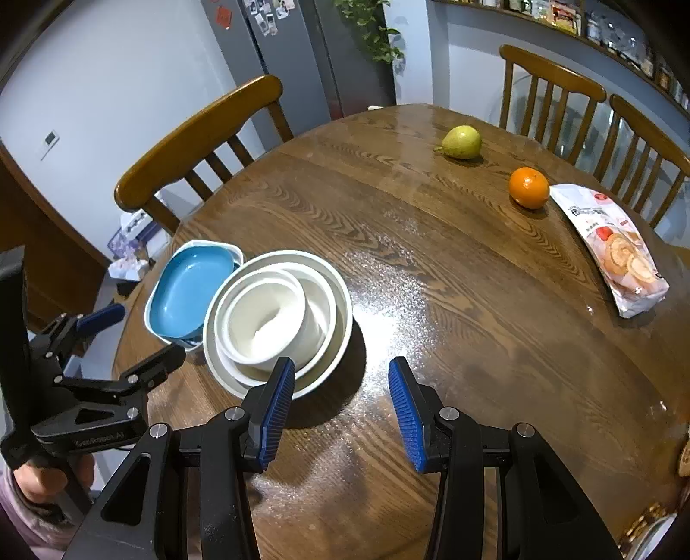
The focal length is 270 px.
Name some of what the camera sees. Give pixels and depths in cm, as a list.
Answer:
- blue square dish (190,289): 31.7 cm

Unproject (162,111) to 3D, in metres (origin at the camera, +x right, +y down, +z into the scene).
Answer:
(-1.091, -1.114, 1.047)

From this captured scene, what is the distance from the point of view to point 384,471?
0.196 m

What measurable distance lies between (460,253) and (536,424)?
0.205m

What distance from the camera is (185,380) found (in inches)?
10.67

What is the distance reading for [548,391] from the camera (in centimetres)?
19.2

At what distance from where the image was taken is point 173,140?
392mm

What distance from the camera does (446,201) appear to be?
324 mm

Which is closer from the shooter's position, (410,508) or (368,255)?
(410,508)

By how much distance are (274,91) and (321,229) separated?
1.405 feet

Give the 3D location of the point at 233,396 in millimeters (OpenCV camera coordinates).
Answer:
(-115, 108, 252)

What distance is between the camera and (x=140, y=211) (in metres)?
1.167

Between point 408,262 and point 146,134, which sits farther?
point 146,134

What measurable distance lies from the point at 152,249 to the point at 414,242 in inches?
61.89

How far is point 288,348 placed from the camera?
0.190 metres

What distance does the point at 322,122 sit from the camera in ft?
3.610

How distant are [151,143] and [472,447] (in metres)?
1.895

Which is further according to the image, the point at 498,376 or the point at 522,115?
the point at 522,115
